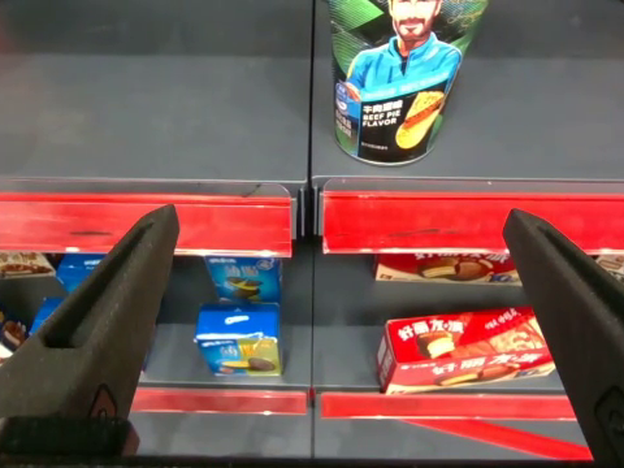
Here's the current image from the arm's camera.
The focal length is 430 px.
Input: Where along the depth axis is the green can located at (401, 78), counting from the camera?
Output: About 21.6 centimetres.
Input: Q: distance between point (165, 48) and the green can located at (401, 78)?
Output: About 21.8 centimetres.
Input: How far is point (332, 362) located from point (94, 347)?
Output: About 52.6 centimetres.
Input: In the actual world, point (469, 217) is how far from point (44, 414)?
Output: About 23.5 centimetres.
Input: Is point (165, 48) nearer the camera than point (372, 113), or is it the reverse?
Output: Point (372, 113).
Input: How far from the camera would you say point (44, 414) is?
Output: About 6.4 centimetres.
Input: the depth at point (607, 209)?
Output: About 24.8 centimetres.
